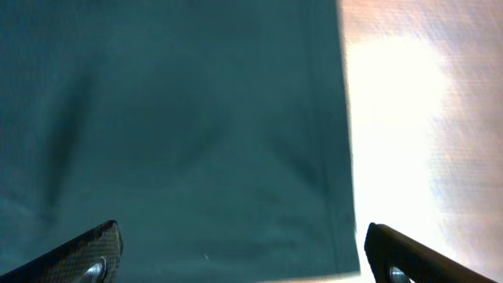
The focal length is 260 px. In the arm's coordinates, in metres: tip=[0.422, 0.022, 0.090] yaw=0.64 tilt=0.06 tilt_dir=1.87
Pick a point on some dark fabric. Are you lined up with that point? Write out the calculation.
Dark fabric: pixel (174, 117)
Going straight down, the gripper lands at: (247, 139)
Offset right in the image ≈ -0.052 m
Offset up in the image ≈ 0.015 m
Image right, in the arm's axes = (cos(yaw), sin(yaw)) = (cos(0.64), sin(0.64)) = (0.802, 0.597)
Image up, in the arm's axes = (-sin(yaw), cos(yaw)) = (-0.597, 0.802)
Move = offset right × image right + offset up × image up = -0.052 × (0.802, 0.597) + 0.015 × (-0.597, 0.802) = (-0.051, -0.019) m
Target = tip + move = (0.422, 0.022) + (-0.051, -0.019) = (0.371, 0.003) m
Length of the move = √((-0.051)² + (-0.019)²) = 0.054 m
Lined up (within 0.02 m)? 0.054 ≥ 0.02, so no
